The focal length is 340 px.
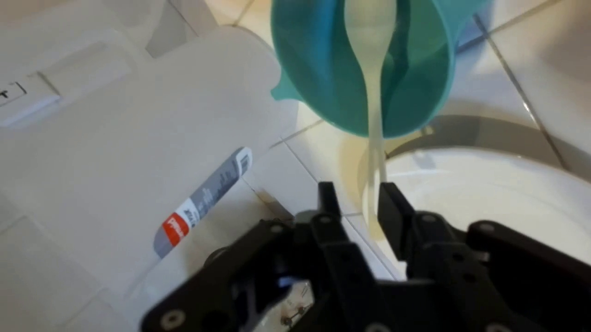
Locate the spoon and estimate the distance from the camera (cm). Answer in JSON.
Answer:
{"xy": [375, 98], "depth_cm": 18.8}

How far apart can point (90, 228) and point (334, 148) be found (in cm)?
21.1

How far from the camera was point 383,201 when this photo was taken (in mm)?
167

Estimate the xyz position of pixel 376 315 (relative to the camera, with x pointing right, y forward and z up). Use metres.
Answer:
(0.017, 0.073, -0.032)

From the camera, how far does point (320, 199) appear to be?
0.488 feet

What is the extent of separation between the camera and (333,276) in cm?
8.9

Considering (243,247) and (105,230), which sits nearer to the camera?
(243,247)

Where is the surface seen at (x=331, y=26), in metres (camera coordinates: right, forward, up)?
(0.022, 0.211, 0.087)

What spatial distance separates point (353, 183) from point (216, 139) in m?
0.153

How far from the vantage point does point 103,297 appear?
37.7cm

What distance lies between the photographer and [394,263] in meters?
0.348

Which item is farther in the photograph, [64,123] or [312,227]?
[64,123]

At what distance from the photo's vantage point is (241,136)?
272 millimetres

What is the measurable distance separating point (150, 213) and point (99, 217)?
2.9 cm

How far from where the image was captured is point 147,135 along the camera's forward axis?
9.17 inches

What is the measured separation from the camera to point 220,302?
0.086 meters

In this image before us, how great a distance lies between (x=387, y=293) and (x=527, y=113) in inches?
6.61

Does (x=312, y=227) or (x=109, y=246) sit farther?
(x=109, y=246)
